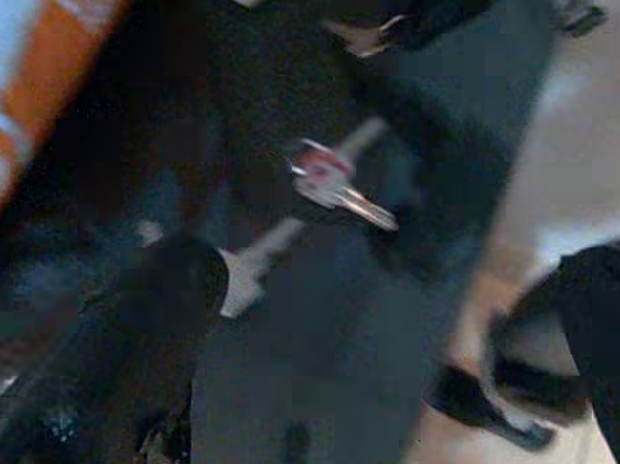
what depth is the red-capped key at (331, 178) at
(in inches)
9.9 inches
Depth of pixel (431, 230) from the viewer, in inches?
9.6 inches
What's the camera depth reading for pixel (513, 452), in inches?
33.0 inches
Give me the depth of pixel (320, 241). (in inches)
9.6 inches
